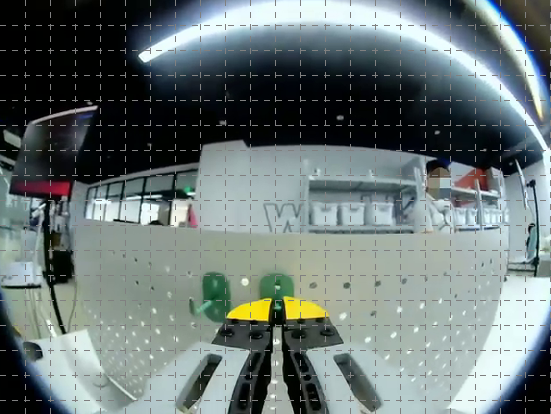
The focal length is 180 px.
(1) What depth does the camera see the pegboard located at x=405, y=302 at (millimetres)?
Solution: From the viewpoint of this photo, the pegboard located at x=405, y=302 is 111 mm away.
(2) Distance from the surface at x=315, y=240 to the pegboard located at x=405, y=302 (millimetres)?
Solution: Straight-line distance, the pegboard located at x=405, y=302 to the surface at x=315, y=240: 99 mm.
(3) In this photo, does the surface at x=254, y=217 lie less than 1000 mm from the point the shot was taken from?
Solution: No.
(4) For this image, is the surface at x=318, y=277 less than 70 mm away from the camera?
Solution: No.
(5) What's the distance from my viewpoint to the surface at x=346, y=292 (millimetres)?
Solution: The camera sees the surface at x=346, y=292 at a depth of 121 mm.
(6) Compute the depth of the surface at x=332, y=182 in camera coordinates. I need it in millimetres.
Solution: The z-distance from the camera to the surface at x=332, y=182 is 2146 mm.
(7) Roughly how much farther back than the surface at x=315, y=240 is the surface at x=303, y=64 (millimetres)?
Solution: The distance from the camera to the surface at x=303, y=64 minus the distance to the surface at x=315, y=240 comes out to 1367 mm.
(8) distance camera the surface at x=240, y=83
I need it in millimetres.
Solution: The photo places the surface at x=240, y=83 at a depth of 1788 mm.
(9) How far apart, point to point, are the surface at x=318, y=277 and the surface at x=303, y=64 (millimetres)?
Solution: The Euclidean distance from the surface at x=318, y=277 to the surface at x=303, y=64 measures 2083 mm.
